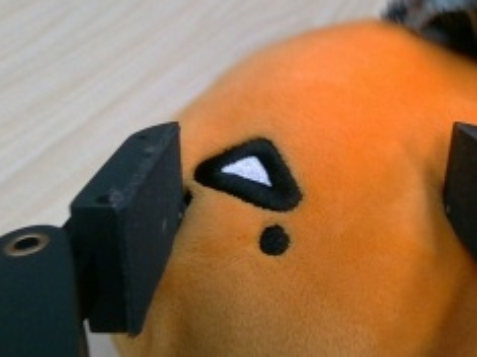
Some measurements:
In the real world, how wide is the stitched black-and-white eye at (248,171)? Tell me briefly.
I'd estimate 1.4 centimetres.
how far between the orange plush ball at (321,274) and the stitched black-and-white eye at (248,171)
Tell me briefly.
Roughly 3.3 centimetres in a straight line.
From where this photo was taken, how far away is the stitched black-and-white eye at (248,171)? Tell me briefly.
Estimated at 9.8 centimetres.
